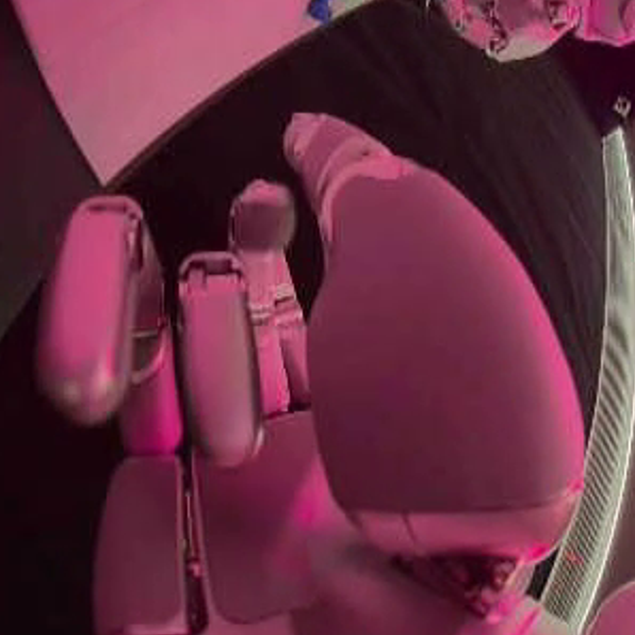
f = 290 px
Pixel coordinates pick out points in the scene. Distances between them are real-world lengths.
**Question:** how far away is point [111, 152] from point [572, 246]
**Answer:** Just about 81.8 inches.

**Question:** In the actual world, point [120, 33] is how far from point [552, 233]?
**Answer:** Best guess: 70.0 inches.

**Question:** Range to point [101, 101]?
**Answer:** Maybe 4.5 inches.

